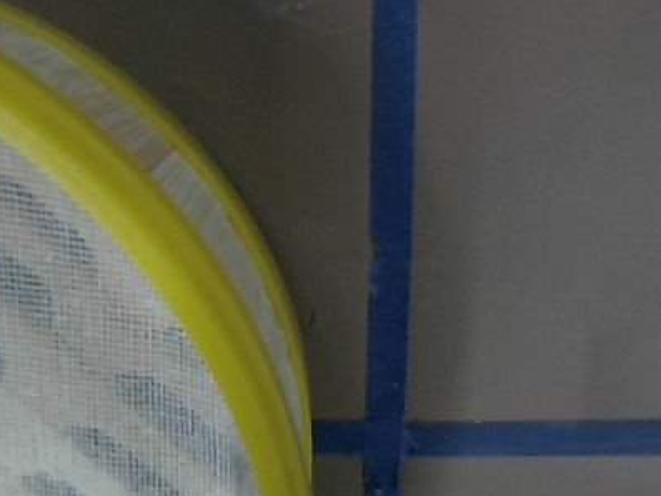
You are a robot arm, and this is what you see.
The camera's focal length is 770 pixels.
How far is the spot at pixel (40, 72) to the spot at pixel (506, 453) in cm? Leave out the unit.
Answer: 14.2
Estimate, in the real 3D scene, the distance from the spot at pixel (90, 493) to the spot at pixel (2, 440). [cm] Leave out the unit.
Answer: 2.3
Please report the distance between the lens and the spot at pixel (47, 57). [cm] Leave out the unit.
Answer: 13.0
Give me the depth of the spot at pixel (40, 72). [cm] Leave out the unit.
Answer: 12.2
